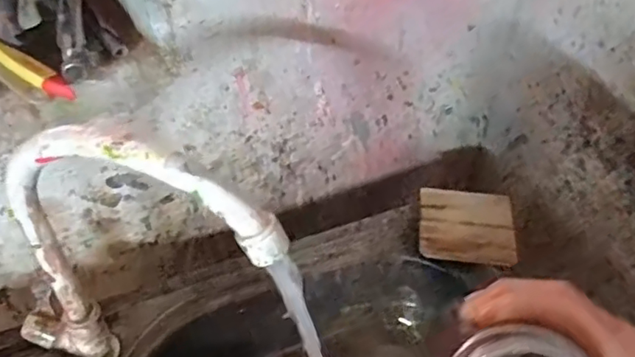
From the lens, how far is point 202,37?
478 mm

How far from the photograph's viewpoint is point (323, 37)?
1.747 feet

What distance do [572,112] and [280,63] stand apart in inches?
12.58

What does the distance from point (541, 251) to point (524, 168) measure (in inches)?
4.31

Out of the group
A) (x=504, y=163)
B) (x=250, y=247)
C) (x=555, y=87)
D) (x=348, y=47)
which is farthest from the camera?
(x=504, y=163)

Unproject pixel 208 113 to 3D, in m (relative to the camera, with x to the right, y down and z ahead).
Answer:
(-0.103, -0.061, 0.533)

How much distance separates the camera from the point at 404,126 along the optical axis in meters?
0.681

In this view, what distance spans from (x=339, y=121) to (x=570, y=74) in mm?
246

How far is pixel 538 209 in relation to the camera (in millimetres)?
706

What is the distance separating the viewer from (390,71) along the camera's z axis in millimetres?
608

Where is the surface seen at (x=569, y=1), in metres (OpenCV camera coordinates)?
(0.252, -0.177, 0.565)

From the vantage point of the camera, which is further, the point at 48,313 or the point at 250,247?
the point at 48,313

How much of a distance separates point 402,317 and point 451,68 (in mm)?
293

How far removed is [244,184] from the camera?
0.619 m

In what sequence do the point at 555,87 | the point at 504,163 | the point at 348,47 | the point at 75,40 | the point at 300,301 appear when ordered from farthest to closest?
the point at 504,163 > the point at 555,87 > the point at 348,47 > the point at 75,40 > the point at 300,301

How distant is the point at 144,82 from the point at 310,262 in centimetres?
24.7

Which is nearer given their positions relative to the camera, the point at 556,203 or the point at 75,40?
the point at 75,40

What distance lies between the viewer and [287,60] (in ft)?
1.756

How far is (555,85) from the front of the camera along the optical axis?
24.18 inches

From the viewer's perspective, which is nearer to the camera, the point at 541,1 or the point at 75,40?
the point at 75,40

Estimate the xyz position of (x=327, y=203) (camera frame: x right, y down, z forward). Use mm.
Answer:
(13, 32, 717)

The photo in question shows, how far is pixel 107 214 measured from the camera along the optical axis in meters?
0.560

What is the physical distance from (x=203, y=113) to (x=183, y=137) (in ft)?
0.100
